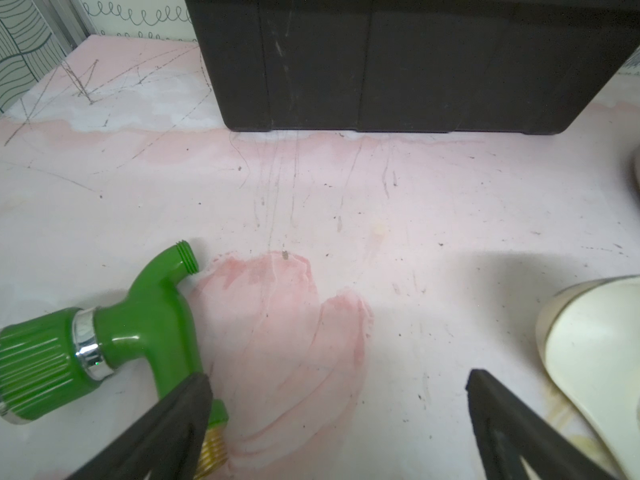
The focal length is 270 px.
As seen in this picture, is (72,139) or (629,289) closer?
(629,289)

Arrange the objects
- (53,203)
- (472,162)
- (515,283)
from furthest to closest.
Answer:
(472,162) → (53,203) → (515,283)

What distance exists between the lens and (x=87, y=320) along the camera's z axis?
12.4 cm

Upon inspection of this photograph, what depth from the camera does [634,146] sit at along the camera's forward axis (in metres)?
0.248

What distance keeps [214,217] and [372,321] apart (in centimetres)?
12.5

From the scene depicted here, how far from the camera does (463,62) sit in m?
0.191

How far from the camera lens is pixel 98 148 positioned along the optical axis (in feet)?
0.744

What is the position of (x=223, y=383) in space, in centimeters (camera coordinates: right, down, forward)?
(-4.7, 6.7, 13.9)

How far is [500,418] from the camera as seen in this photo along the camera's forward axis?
0.075 meters

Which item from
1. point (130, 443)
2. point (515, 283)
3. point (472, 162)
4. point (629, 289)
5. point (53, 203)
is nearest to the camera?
point (130, 443)

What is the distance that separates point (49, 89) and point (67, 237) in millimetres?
184

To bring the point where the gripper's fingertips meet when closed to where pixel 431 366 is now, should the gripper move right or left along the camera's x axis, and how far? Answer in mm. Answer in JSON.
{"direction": "right", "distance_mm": 54}

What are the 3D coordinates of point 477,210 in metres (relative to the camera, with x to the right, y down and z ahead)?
(0.123, -0.022, 0.201)

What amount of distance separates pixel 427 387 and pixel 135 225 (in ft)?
0.664

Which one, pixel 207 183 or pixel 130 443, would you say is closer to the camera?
pixel 130 443

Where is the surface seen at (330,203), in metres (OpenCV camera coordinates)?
(0.008, -0.026, 0.202)

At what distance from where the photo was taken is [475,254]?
0.591ft

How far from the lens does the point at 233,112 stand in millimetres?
221

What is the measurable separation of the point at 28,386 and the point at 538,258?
0.276 metres

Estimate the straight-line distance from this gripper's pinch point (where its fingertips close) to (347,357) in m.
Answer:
0.051

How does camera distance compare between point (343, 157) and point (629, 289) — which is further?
point (343, 157)

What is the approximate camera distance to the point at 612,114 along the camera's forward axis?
0.912 ft

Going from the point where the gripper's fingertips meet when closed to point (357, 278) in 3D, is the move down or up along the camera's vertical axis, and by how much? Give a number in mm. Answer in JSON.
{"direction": "up", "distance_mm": 26}

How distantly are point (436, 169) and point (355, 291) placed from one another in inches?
5.16

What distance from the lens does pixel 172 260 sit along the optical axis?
15.4cm

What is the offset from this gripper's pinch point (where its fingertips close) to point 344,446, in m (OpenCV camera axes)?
(0.005, 0.041, 0.029)

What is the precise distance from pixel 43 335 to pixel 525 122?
1.172 ft
